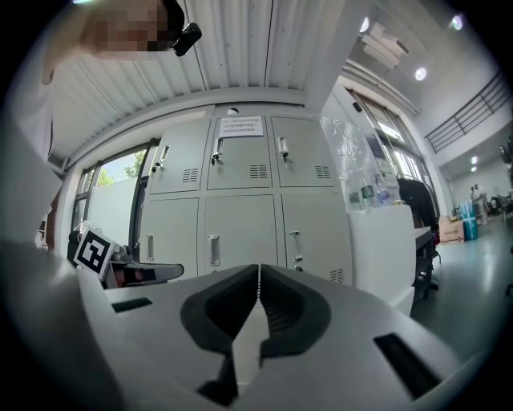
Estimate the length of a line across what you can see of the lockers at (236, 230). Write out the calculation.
Actual size ~ 25.8 cm
Edge pixels: (204, 233), (274, 228)
Apparent size = sqrt((274 - 204)**2 + (233 - 228)**2) = 70 px
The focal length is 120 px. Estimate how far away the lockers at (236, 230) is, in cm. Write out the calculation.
Depth = focal length * actual size / apparent size = 120 * 25.8 / 70 = 44.2 cm
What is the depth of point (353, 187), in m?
0.559
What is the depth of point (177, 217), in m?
0.425
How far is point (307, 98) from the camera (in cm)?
112.6
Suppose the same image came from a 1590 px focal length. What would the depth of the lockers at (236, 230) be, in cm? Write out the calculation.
Depth = focal length * actual size / apparent size = 1590 * 25.8 / 70 = 586.0 cm
